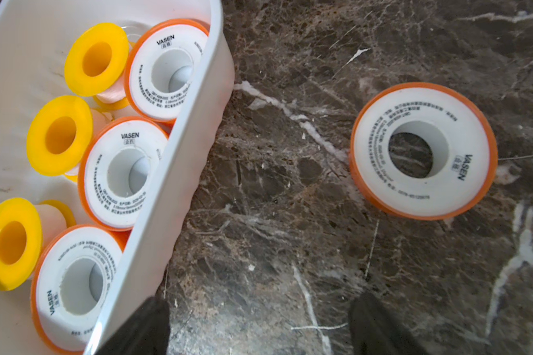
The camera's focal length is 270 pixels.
What vertical correction in the tool frame aligns the tool tip with the sealing tape spool at (425,110), in cm? Return JSON. Count down as positive. -> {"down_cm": -4}
L/R offset to the sealing tape spool at (425,110) from the tips, in cm? Return JSON. Count right as positive. -> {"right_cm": 9}
remaining fingertip advance to the yellow spool at (22,225), in cm? Return JSON. -> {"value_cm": 9}
What advance is still needed to bring the fingertips level with the sealing tape spool at (425,110), in cm? Return JSON. -> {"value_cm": 9}
How much left-right adjustment before the fingers are lined up with the yellow spool at (22,225), in cm? Return JSON. Use signs: + is right. -> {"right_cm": -17}
